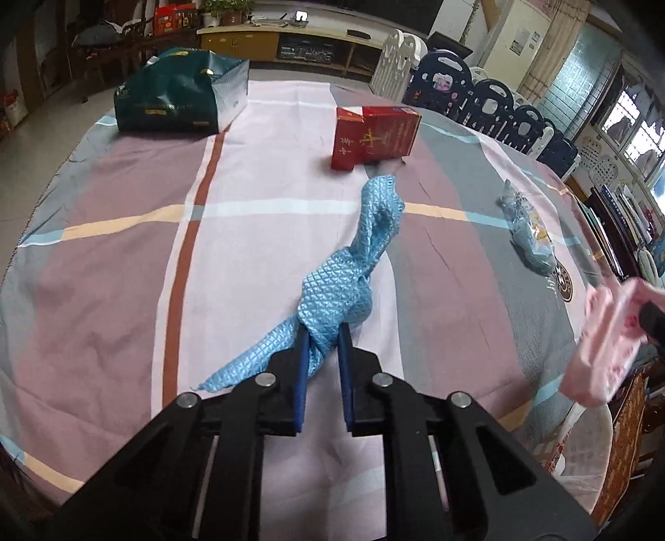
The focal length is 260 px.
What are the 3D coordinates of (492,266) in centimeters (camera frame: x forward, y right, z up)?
(21.3, 17.0, 0.1)

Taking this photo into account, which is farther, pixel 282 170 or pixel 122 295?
pixel 282 170

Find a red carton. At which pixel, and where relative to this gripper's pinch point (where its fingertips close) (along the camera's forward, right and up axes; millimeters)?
(374, 135), offset (86, 50, 160)

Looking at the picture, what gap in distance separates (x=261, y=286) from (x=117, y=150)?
0.794ft

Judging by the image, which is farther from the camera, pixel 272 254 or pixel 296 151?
pixel 296 151

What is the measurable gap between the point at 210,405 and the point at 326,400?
74 millimetres

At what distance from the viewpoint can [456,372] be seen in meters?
0.15

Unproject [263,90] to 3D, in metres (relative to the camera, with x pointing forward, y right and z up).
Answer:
(0.307, -0.086, 0.262)

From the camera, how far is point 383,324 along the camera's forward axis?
159mm

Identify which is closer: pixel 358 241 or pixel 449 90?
pixel 358 241

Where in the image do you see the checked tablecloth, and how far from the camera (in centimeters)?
(104, 271), 13.4 centimeters

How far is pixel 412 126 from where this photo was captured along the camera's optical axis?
227 mm

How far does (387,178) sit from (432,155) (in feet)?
0.74

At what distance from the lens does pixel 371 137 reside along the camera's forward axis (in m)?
0.22

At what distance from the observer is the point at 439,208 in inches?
9.35

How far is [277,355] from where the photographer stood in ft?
0.31

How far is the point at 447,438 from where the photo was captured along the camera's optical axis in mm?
57

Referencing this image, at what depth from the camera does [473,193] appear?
0.27 m

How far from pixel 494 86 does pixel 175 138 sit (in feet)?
5.54

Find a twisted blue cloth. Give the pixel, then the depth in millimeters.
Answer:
(353, 271), 123 millimeters

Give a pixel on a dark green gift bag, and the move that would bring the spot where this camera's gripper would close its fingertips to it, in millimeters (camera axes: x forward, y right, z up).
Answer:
(179, 98), offset (61, -148, 211)
